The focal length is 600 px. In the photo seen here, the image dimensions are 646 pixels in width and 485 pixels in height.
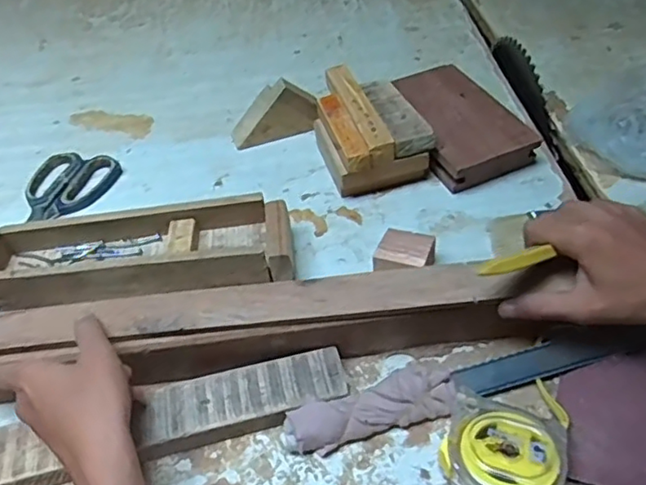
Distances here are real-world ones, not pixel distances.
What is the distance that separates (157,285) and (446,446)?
25.7 cm

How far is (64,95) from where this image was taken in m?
0.758

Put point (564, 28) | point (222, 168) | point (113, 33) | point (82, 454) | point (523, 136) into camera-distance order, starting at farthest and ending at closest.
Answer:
point (113, 33) → point (564, 28) → point (222, 168) → point (523, 136) → point (82, 454)

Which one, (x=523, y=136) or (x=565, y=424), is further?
(x=523, y=136)

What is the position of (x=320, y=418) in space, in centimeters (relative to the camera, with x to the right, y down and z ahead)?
(-0.2, 11.6, 40.2)

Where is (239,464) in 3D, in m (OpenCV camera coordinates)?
(-0.056, 0.148, 0.405)

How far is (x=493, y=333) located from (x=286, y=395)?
16.1 cm

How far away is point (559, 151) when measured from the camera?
610 mm

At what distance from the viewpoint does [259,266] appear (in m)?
0.486

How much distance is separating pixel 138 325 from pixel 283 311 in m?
0.103

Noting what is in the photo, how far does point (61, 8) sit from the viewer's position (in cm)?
95.0

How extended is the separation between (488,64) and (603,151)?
0.210 m

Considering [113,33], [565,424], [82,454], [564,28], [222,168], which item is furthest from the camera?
[113,33]

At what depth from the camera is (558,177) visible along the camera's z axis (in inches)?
22.70

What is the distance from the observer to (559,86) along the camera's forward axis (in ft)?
2.283

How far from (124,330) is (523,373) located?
0.279 metres

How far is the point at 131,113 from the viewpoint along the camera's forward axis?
0.728 m

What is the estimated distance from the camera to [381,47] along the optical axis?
790mm

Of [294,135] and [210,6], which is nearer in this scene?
[294,135]

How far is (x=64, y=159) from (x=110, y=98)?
13.3 centimetres

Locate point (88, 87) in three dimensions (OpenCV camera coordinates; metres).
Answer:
(-0.303, -0.200, 0.766)

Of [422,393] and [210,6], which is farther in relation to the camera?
[210,6]

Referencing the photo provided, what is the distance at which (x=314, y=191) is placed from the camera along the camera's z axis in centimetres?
59.6
